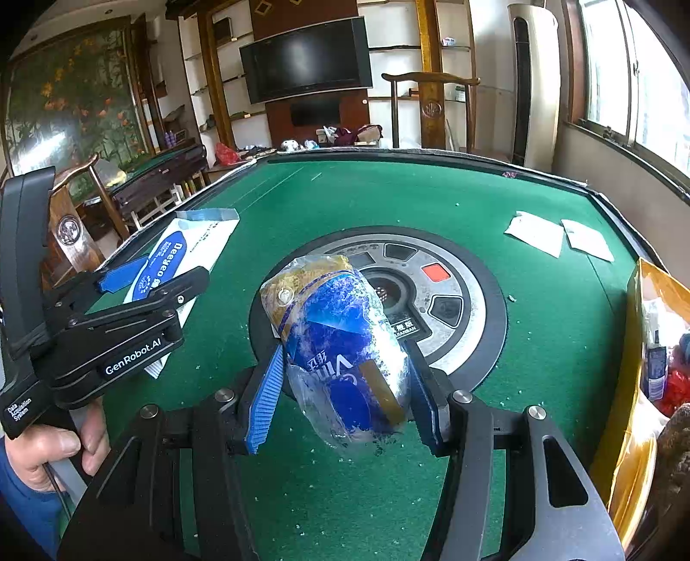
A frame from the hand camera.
farthest of the surface at column 208, row 326 and the surface at column 210, row 96	The surface at column 210, row 96.
the surface at column 393, row 491 camera distance	11.5 cm.
distance the surface at column 462, row 171 to the surface at column 458, row 275	32.7 cm.
